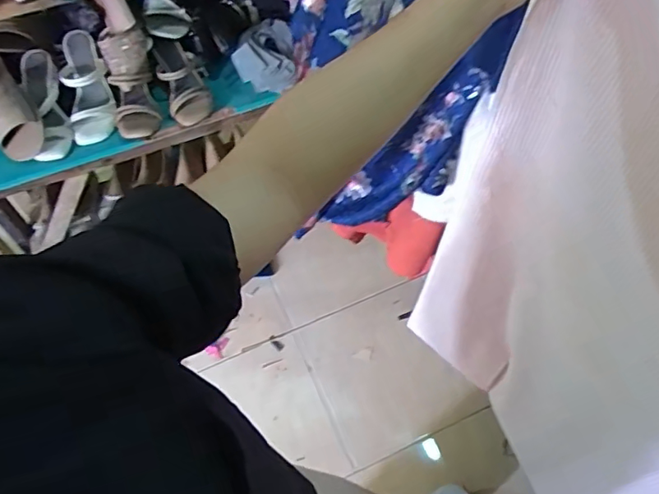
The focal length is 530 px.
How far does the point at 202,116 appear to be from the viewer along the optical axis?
1098 mm

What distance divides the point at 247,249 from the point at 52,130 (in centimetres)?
91.2

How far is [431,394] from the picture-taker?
1.380 metres

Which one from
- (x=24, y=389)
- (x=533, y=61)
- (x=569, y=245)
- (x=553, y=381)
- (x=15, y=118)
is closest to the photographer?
(x=24, y=389)

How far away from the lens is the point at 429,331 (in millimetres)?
932

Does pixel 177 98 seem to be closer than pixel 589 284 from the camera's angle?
No

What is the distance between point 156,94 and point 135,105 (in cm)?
6.3

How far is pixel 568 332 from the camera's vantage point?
726 mm

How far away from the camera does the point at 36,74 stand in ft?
3.690

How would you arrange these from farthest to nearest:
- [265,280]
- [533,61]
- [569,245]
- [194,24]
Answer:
[265,280] → [194,24] → [569,245] → [533,61]

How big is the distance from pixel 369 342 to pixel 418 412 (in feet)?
0.724

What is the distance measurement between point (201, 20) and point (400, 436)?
1.074 metres

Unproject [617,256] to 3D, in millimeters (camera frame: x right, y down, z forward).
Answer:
(337, 11, 626)

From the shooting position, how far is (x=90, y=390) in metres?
0.232

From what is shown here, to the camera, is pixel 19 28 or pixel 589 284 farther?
pixel 19 28

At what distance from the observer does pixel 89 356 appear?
23.4 centimetres

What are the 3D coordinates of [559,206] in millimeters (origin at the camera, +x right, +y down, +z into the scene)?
(280, -50, 650)

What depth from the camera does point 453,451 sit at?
1308mm

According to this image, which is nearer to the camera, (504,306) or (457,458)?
(504,306)

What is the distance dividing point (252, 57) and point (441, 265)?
1.937ft

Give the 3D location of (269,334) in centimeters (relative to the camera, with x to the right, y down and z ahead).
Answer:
(-17.0, 24.6, 149.9)

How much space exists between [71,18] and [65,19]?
16 mm

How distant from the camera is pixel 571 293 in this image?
27.65 inches
